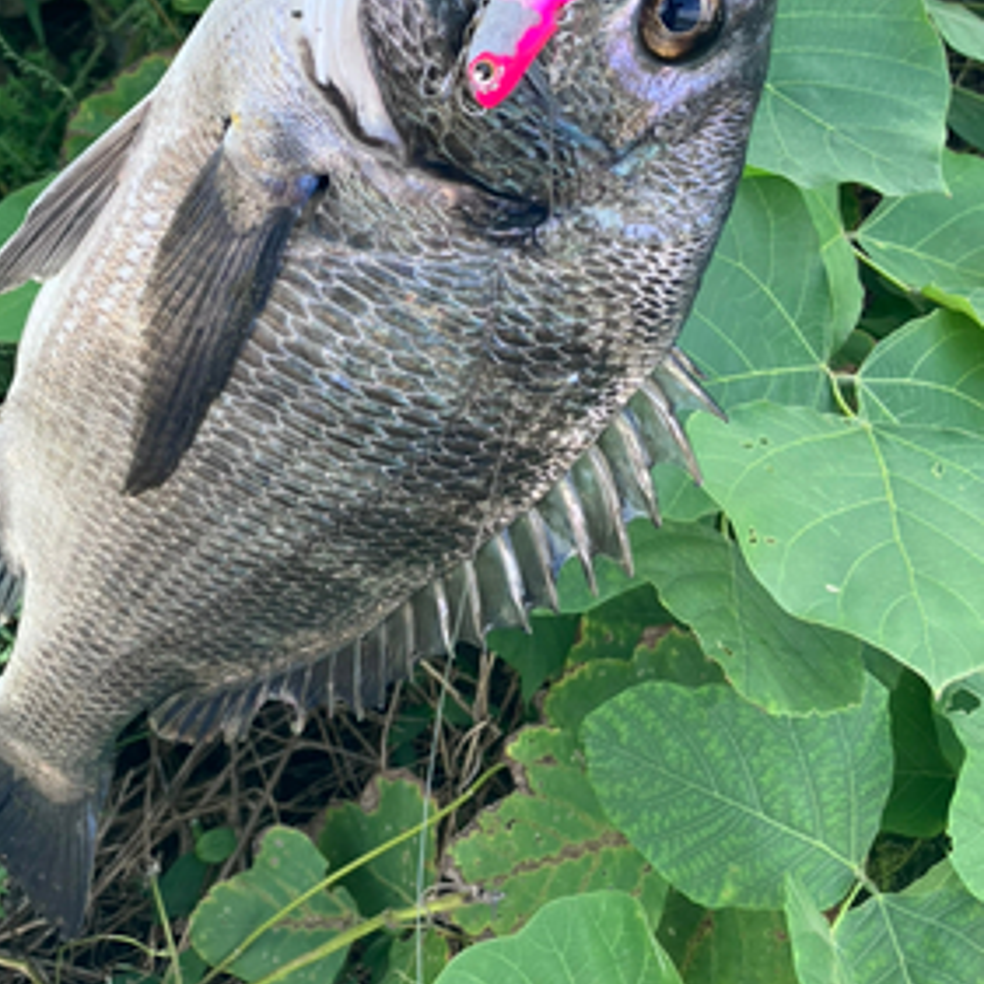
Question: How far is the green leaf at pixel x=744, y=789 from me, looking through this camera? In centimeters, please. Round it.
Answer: About 63 centimeters from the camera.

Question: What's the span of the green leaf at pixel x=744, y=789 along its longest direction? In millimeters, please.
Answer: It's 101 millimeters long.

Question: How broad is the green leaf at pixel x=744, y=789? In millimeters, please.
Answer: I'd estimate 69 millimeters.

